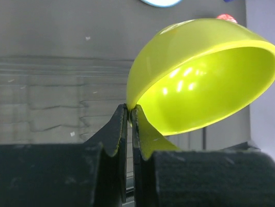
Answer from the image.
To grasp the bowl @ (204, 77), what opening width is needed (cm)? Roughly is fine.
about 9 cm
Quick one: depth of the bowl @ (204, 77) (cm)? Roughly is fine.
about 19 cm
